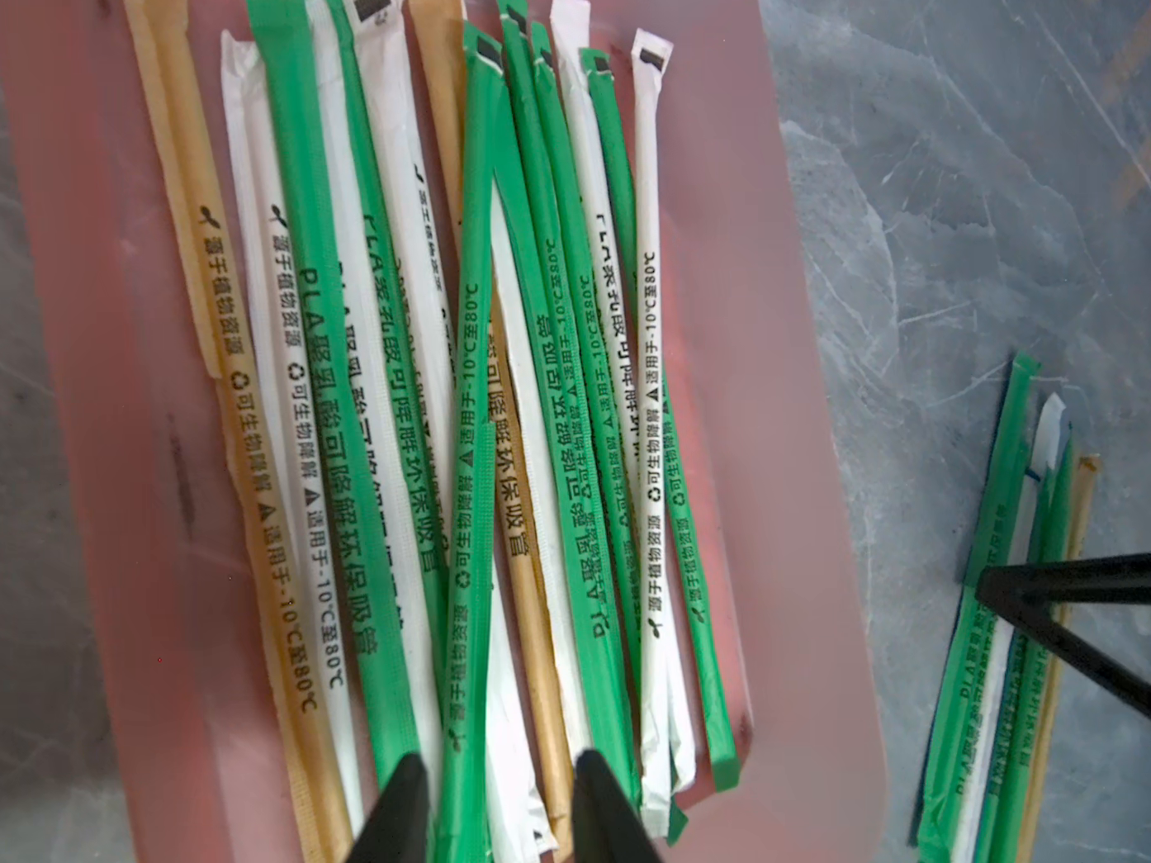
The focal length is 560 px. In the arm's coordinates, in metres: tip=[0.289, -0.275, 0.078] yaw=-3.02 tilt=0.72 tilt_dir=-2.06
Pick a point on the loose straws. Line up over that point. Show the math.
Loose straws: at (987, 668)
Going straight down, the gripper lands at: (418, 700)
Offset right in the picture ≈ 0.280 m
Offset up in the picture ≈ -0.024 m, after correcting for the viewing angle (in raw pixels, the point is above the landing spot)
Picture right, in the arm's axes = (cos(yaw), sin(yaw)) = (cos(-3.02), sin(-3.02)) = (-0.993, -0.121)
Picture up, in the arm's axes = (-sin(yaw), cos(yaw)) = (0.121, -0.993)
Move = offset right · picture right + offset up · picture up = 0.280 · (-0.993, -0.121) + (-0.024) · (0.121, -0.993) = (-0.281, -0.010) m
Target = tip + move = (0.289, -0.275) + (-0.281, -0.010) = (0.008, -0.285) m
Length of the move = √((-0.281)² + (-0.010)²) = 0.281 m
Already lined up (within 0.02 m)? 0.281 ≥ 0.02, so no
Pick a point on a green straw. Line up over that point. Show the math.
Green straw: at (474, 495)
Going straight down, the gripper lands at: (418, 700)
Offset right in the picture ≈ 0.012 m
Offset up in the picture ≈ 0.048 m
Picture right, in the arm's axes = (cos(yaw), sin(yaw)) = (cos(-3.02), sin(-3.02)) = (-0.993, -0.121)
Picture up, in the arm's axes = (-sin(yaw), cos(yaw)) = (0.121, -0.993)
Move = offset right · picture right + offset up · picture up = 0.012 · (-0.993, -0.121) + 0.048 · (0.121, -0.993) = (-0.006, -0.049) m
Target = tip + move = (0.289, -0.275) + (-0.006, -0.049) = (0.283, -0.324) m
Length of the move = √((-0.006)² + (-0.049)²) = 0.049 m
Already lined up (within 0.02 m)? 0.049 ≥ 0.02, so no
